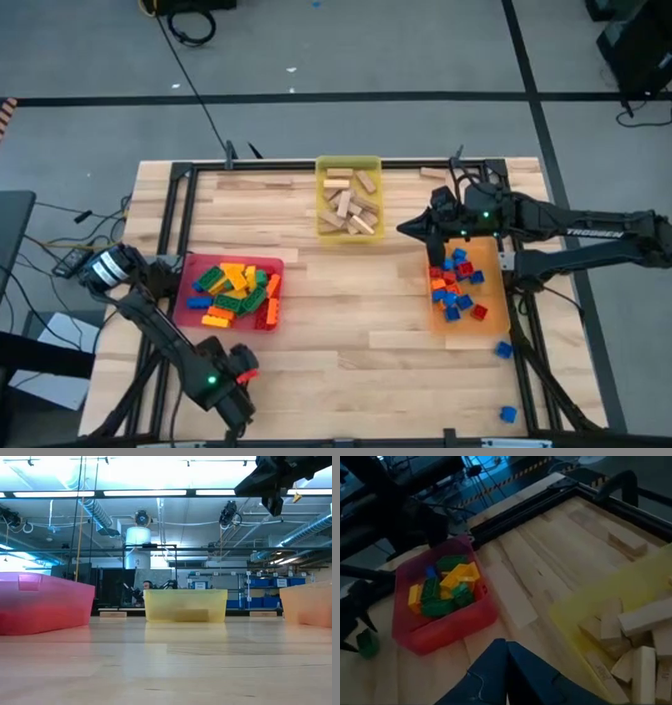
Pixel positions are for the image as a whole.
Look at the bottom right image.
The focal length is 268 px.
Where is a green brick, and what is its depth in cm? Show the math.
Position in the image: (367, 644)
Endpoints: (365, 629), (371, 657)
Apparent size = √((371 - 365)² + (657 - 629)²) = 29 px
Real size ≈ 5.9 cm
Depth = focal length · real size / apparent size = 268 · 5.9 / 29 = 54.5 cm
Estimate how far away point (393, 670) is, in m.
0.493
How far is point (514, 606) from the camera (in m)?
0.484
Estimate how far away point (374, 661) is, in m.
0.533
